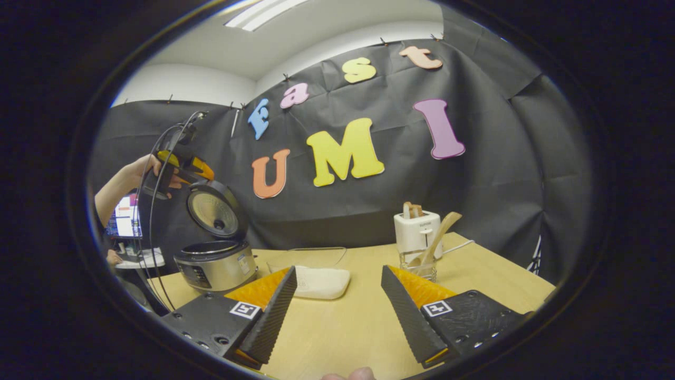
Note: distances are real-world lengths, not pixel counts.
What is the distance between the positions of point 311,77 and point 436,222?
1231mm

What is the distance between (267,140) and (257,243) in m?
0.807

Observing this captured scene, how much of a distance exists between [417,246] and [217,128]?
1650 millimetres

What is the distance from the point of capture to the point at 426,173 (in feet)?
2.137

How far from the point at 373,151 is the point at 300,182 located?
41.9cm

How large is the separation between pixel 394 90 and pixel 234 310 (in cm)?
99.5

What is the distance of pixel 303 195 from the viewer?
90.9cm

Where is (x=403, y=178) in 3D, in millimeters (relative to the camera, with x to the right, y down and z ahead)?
(291, -133, 694)

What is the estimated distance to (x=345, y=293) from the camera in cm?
39.9

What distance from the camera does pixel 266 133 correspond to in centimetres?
104.1

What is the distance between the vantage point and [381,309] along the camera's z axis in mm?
300

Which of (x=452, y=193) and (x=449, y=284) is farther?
(x=452, y=193)

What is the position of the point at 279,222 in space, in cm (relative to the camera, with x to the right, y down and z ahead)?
(-32.9, 11.6, 99.0)

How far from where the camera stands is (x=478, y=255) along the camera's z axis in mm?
379

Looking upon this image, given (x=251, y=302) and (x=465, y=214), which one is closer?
(x=251, y=302)

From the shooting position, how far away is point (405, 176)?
0.689m

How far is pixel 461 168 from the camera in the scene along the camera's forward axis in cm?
58.3

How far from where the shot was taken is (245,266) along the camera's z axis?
43.1 cm

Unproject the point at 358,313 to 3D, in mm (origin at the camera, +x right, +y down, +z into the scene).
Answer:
(50, 260, 300)

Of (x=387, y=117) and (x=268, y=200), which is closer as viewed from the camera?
(x=387, y=117)

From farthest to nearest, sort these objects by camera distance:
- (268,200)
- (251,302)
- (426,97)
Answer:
(268,200)
(426,97)
(251,302)

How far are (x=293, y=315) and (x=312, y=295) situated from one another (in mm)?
85

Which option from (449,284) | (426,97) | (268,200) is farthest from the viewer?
(268,200)
